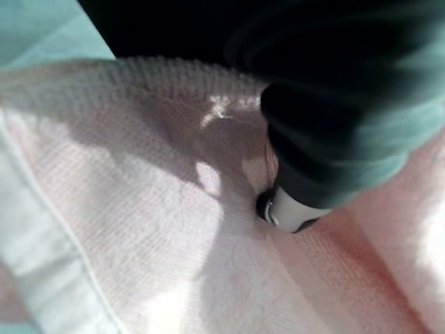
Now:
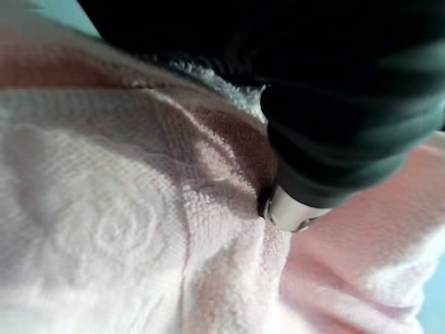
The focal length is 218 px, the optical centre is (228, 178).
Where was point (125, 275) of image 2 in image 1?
out of view
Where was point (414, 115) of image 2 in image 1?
on the gripper
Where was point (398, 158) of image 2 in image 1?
on the gripper
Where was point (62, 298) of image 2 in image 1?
out of view
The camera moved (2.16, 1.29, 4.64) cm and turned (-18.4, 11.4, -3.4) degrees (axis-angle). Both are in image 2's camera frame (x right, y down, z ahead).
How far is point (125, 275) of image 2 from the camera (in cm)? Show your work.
Same point in image 1: out of view, so can't triangulate
Estimated depth ~ 12.2 cm
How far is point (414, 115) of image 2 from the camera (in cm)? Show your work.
Same point in image 1: it moves with the camera, so can't triangulate
Estimated depth ~ 5.5 cm
